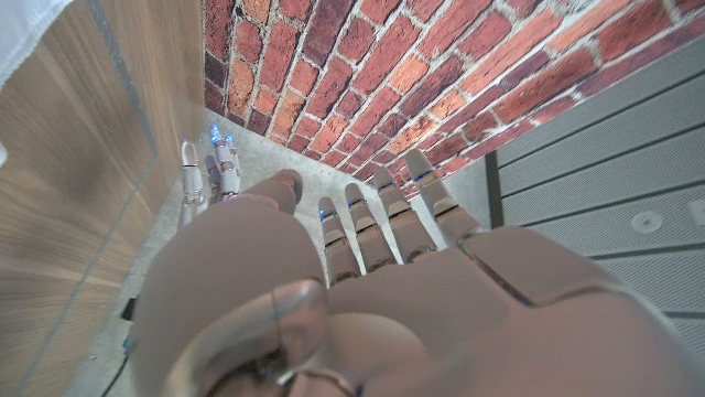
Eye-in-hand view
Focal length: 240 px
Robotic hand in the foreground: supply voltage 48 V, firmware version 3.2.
Question: Please tell me the depth of the surface at x=626, y=249 as seen from the camera.
Answer: 38.8 inches

Question: how far away is the surface at x=602, y=18 from the brick wall at pixel x=364, y=89
Answer: 17.8 inches

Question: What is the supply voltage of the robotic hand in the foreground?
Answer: 48 V

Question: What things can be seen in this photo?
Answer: A robotic hand in the foreground, the fingers of another robotic hand, a brick-patterned wall, a wood-grain surface, a grey panelled surface and a dark cable.

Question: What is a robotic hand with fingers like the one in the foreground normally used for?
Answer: Gripping and handling objects

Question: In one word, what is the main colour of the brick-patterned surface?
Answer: Red

